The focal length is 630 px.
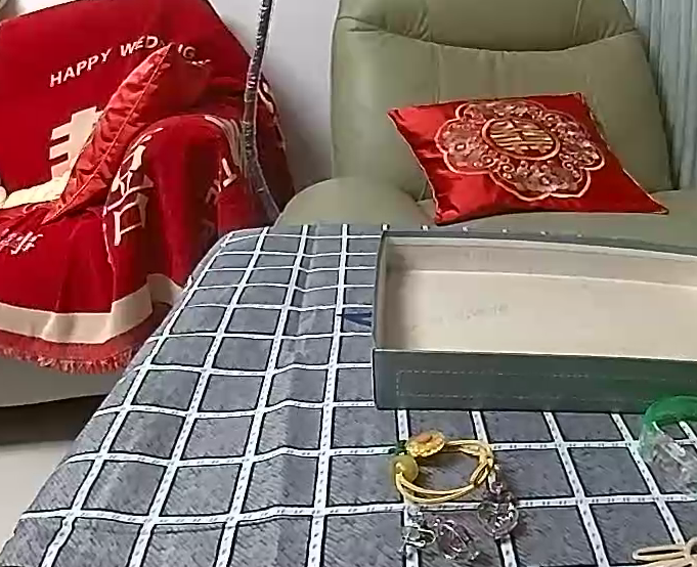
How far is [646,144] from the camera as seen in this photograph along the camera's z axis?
1369mm

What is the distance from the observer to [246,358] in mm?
395

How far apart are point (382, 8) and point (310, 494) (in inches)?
52.21

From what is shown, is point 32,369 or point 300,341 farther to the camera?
point 32,369

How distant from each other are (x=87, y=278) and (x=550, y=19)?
115.2cm

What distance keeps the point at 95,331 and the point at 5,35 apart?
1.055 metres

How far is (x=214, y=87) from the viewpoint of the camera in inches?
59.20

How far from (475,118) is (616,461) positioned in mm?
998

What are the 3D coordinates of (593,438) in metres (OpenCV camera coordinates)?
(0.126, 0.075, 0.300)

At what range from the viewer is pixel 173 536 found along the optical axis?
251mm

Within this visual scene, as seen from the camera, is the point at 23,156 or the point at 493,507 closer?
the point at 493,507

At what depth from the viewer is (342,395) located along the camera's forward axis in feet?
1.139

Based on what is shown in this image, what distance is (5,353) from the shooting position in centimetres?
105.4

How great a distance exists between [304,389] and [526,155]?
0.869 meters

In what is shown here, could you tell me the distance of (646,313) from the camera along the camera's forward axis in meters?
0.437

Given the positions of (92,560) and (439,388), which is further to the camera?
(439,388)

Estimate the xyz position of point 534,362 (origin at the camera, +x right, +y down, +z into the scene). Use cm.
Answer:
(9.5, 3.8, 31.2)

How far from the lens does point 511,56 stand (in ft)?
4.506

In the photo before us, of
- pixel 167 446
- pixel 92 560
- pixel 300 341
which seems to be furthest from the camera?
pixel 300 341

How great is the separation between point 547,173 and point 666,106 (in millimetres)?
648

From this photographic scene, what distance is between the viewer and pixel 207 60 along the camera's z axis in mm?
1498

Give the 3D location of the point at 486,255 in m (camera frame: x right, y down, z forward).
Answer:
(0.111, -0.026, 0.509)

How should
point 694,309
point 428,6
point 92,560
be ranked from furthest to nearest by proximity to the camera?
1. point 428,6
2. point 694,309
3. point 92,560
